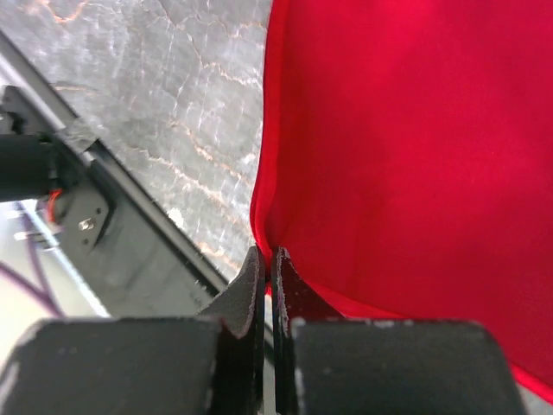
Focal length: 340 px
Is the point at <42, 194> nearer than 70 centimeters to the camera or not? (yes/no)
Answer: yes
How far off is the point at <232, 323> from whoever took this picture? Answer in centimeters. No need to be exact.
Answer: 7 centimeters
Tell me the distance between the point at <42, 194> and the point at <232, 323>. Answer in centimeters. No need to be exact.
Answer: 33 centimeters
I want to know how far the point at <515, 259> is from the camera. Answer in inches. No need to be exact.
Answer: 6 inches
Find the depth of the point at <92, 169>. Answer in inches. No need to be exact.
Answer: 13 inches
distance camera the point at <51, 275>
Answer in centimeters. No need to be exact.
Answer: 38 centimeters
